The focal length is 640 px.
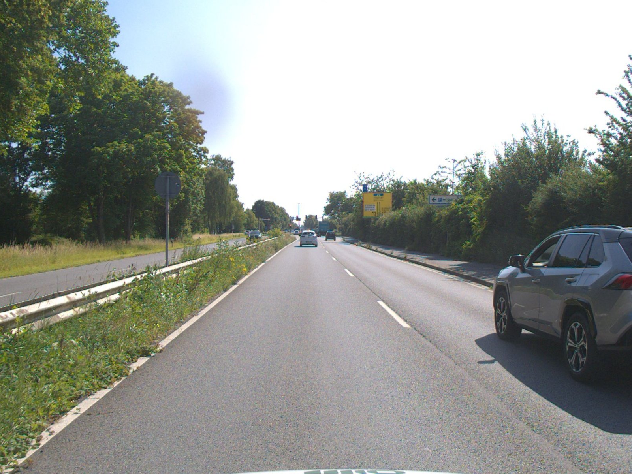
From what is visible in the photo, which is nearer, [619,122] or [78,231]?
[619,122]

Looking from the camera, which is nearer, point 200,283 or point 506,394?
point 506,394

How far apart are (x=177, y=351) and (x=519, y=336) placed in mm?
4696

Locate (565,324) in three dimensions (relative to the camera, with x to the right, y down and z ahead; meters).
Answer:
(2.91, 0.98, 7.43)

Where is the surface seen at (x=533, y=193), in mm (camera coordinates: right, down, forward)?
(8416, -1591, 24595)

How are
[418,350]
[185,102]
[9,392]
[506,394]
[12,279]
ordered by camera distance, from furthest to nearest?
[185,102]
[12,279]
[418,350]
[506,394]
[9,392]

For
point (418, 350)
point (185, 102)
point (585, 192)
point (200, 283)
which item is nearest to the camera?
point (418, 350)

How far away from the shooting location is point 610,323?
256 inches

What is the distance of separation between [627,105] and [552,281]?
1079 centimetres

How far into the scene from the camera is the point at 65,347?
661 centimetres

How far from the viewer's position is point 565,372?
24.3ft

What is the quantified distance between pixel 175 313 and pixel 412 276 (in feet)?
46.5

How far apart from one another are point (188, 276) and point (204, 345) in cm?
508

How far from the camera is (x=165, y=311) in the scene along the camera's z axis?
10000 millimetres

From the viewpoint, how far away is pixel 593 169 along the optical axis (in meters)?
18.4

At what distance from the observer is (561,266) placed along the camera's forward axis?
26.9 ft

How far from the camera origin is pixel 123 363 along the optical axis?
7.23 m

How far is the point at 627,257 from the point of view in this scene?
6.48 metres

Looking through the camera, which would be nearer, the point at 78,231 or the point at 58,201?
the point at 58,201

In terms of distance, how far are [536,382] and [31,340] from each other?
516cm

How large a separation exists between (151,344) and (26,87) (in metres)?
16.4

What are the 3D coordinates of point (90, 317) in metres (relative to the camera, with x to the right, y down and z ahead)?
(-2.71, 0.92, 7.69)

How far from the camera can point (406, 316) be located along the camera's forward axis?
1197 centimetres
